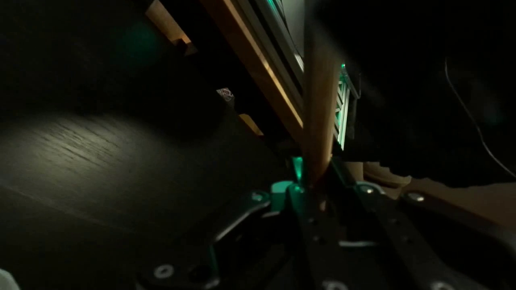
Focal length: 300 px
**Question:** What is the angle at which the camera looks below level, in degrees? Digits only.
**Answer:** 32

